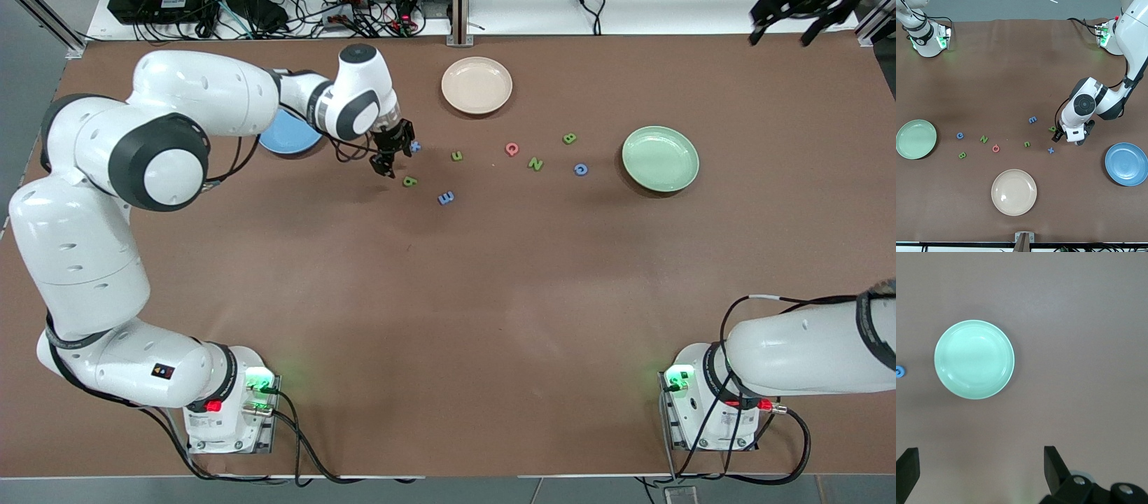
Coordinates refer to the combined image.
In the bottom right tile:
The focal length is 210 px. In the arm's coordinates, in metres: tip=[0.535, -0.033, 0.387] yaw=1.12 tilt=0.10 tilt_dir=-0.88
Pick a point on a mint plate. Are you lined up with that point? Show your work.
Mint plate: at (974, 359)
Going straight down, the gripper lands at: (996, 365)
Error right in the picture ~ -0.056 m
Error up in the picture ~ 0.015 m
Picture right, in the arm's axes = (cos(yaw), sin(yaw)) = (cos(1.12), sin(1.12)) = (0.436, 0.900)
Picture up, in the arm's axes = (-sin(yaw), cos(yaw)) = (-0.900, 0.436)
Move = error right * picture right + error up * picture up = -0.056 * (0.436, 0.900) + 0.015 * (-0.900, 0.436) = (-0.038, -0.044) m
Target = tip + move = (0.535, -0.033) + (-0.038, -0.044) = (0.497, -0.077) m
Distance to move = sqrt((-0.038)**2 + (-0.044)**2) = 0.058 m
Lined up (within 0.02 m)? 0.058 >= 0.02, so no
